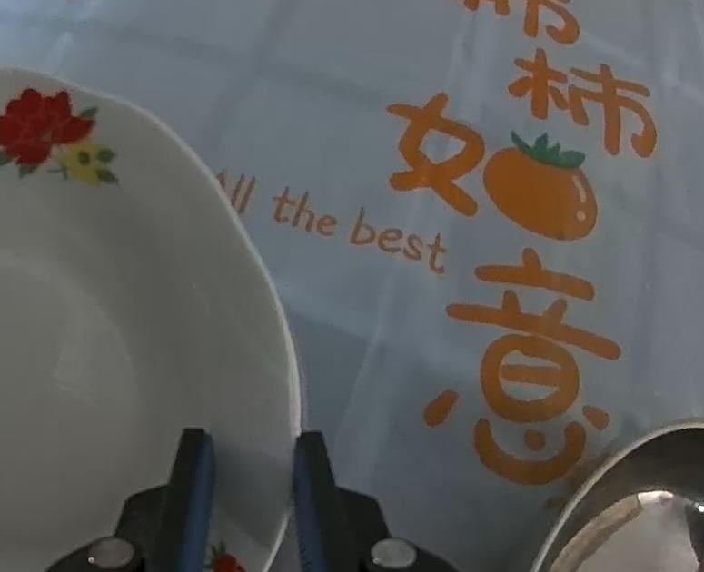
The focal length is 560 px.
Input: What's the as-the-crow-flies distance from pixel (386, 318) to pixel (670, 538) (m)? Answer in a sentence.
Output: Measured in 3D, the distance from pixel (386, 318) to pixel (670, 538) is 0.138 metres.
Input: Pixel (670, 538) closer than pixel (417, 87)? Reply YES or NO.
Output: YES
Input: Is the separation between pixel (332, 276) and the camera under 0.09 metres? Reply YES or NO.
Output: NO
